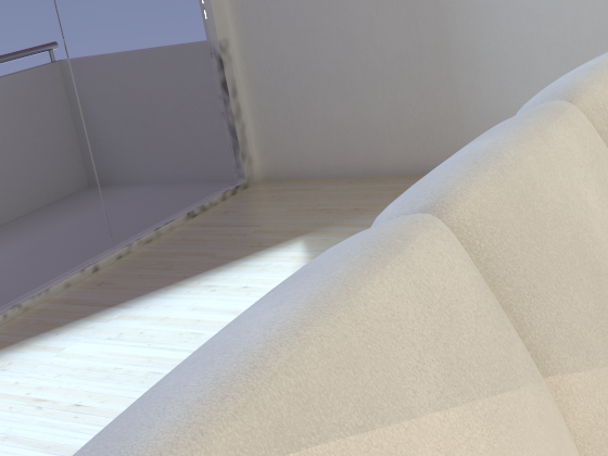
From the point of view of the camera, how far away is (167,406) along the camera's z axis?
0.77 metres

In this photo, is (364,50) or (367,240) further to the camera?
(364,50)

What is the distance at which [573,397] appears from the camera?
3.86 feet

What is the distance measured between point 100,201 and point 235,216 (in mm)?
675

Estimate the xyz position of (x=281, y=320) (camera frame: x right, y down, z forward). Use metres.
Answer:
(-0.02, 0.08, 0.87)

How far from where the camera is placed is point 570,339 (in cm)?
120

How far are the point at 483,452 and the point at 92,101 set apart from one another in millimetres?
3398

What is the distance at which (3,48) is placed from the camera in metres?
3.66

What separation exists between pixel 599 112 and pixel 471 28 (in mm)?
2707

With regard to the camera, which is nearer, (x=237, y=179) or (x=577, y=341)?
(x=577, y=341)

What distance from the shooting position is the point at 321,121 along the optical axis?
4789 millimetres

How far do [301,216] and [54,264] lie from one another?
1097 millimetres

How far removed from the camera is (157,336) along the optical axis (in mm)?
3232

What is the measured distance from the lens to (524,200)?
1.24m

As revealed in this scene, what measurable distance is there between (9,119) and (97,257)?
0.74 m

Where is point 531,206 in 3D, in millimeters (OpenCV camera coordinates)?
(292, -28, 1248)

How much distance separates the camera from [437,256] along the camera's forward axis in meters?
1.04

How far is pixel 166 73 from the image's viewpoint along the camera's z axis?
14.7 ft

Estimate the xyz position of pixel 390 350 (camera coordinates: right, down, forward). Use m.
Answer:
(0.08, 0.11, 0.90)

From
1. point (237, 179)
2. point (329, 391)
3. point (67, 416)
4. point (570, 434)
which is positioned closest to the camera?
point (329, 391)

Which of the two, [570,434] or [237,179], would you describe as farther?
[237,179]

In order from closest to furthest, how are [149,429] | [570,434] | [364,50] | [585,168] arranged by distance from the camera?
[149,429]
[570,434]
[585,168]
[364,50]

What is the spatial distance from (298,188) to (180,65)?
84cm
